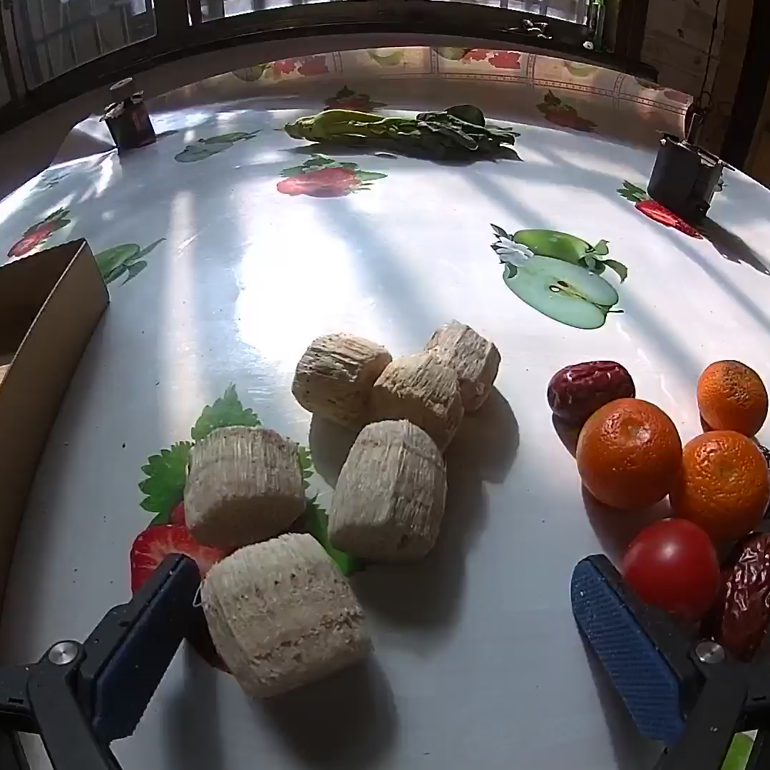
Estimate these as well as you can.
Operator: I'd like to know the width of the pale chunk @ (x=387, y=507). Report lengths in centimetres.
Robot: Looks like 2.7 centimetres.
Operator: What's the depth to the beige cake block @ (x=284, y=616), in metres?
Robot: That's 0.079 metres.
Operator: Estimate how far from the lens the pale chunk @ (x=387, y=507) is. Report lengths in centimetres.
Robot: 9.9 centimetres, roughly.
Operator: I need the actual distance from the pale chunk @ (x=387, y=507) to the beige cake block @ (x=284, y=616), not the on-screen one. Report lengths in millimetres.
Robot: 34 millimetres or so.
